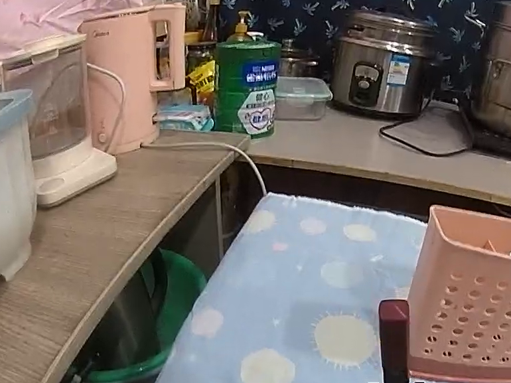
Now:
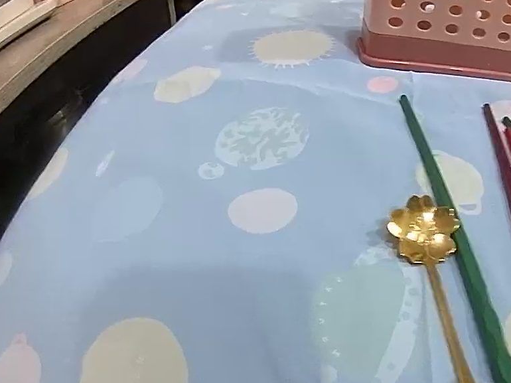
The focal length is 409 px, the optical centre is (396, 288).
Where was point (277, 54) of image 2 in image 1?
[335, 349]
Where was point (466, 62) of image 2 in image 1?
[475, 375]
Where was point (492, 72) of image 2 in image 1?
[493, 380]
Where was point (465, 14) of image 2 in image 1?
[479, 348]
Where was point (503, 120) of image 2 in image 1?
out of view
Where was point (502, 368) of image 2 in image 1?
out of view
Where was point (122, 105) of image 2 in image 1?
[213, 377]
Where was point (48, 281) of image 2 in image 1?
out of view
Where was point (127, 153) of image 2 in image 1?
out of view
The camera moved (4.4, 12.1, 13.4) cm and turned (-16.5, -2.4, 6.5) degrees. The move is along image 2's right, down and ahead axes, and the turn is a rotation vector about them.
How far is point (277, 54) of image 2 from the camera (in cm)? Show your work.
Match in image 1: (335, 349)
Lens distortion: too large to triangulate
Estimated depth ≈ 25.2 cm
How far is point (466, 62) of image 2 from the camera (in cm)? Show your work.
Match in image 1: (475, 375)
Lens distortion: too large to triangulate
Estimated depth ≈ 25.2 cm
